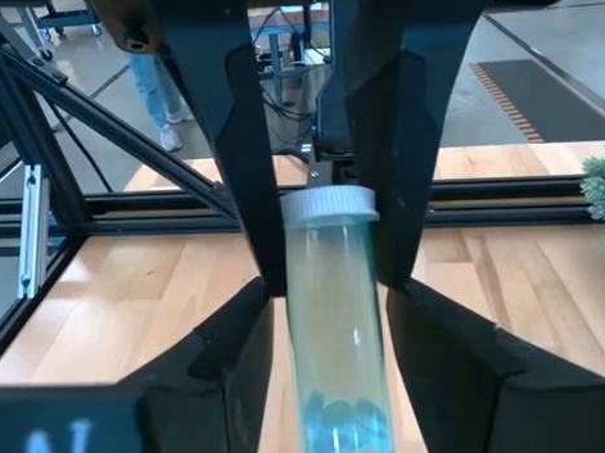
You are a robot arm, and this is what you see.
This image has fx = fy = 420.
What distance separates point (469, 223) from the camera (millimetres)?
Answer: Estimated at 481 mm.
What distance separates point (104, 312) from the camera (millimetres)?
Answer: Estimated at 430 mm.
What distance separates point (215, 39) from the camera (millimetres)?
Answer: Estimated at 77 mm.
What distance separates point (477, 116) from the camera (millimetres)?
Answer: Estimated at 2537 mm.
